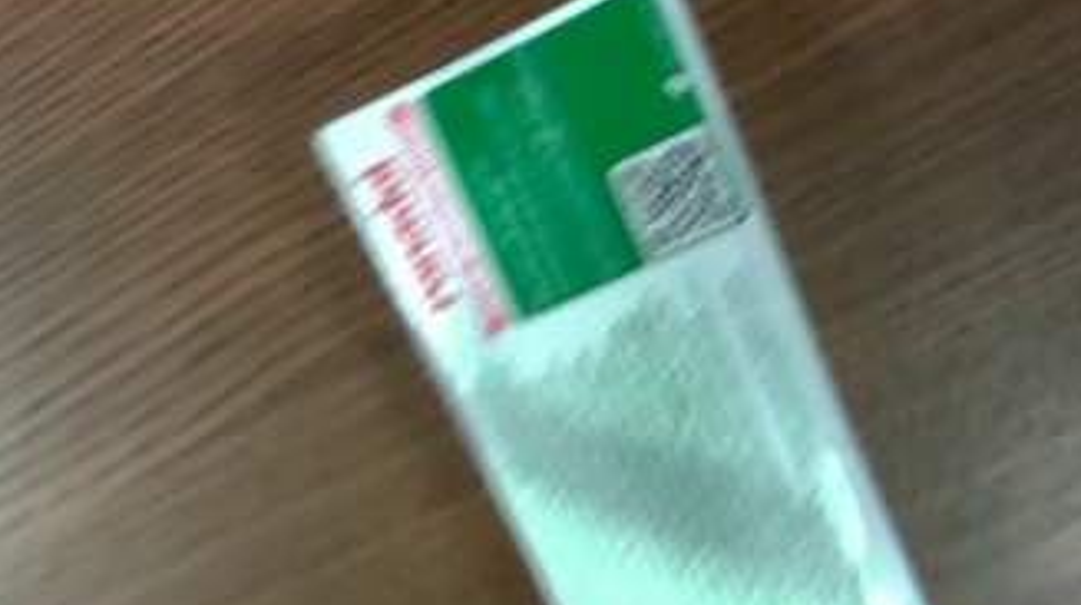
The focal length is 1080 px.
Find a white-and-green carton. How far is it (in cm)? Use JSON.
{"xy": [547, 180], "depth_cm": 14.5}
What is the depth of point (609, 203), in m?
0.145
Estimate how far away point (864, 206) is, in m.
0.170
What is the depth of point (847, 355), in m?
0.175
